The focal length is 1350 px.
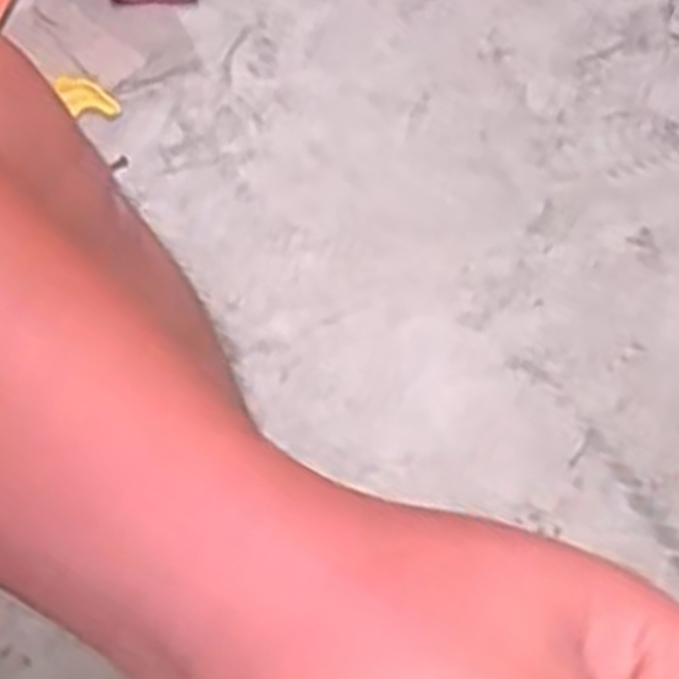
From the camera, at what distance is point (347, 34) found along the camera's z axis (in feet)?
3.447

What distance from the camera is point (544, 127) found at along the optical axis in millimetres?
1016

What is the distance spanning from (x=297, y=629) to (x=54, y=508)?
5.4cm

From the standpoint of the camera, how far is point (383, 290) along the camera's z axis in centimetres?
96.2

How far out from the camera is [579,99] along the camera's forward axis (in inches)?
40.61

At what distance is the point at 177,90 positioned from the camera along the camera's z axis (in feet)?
3.386

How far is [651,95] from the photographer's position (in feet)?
3.386

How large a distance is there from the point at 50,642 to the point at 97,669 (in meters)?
0.032

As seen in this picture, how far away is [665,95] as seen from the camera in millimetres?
1032

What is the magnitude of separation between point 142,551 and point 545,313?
2.342 feet

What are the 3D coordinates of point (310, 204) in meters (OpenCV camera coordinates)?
(-0.022, -0.101, 0.994)

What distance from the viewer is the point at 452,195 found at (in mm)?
986

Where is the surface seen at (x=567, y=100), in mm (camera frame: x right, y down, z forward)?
(177, -185, 1032)

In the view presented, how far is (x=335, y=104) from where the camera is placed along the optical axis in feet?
3.380

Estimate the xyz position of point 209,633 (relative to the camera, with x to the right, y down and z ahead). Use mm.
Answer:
(-24, 53, 257)

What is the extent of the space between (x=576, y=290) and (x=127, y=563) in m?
0.726

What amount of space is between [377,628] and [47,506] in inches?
2.73
